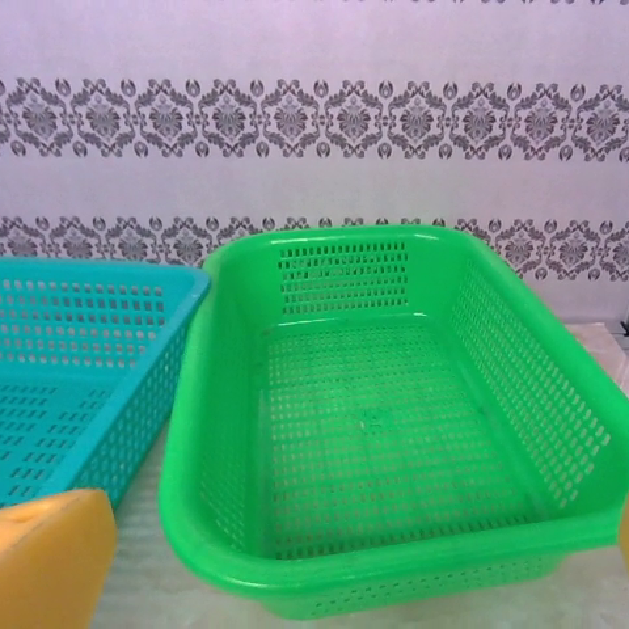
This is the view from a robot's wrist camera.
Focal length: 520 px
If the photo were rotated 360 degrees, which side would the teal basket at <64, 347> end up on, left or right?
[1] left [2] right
[1]

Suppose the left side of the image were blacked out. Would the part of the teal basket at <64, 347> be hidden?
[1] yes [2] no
[1]

